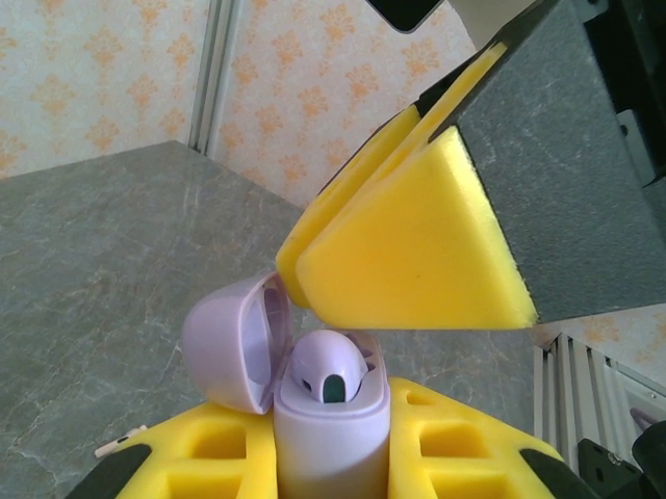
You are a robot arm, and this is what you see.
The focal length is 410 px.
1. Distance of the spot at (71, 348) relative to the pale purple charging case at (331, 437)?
377 millimeters
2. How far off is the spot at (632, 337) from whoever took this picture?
608 millimeters
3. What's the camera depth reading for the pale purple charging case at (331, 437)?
62 millimeters
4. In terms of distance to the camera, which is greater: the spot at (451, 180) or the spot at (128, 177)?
the spot at (128, 177)
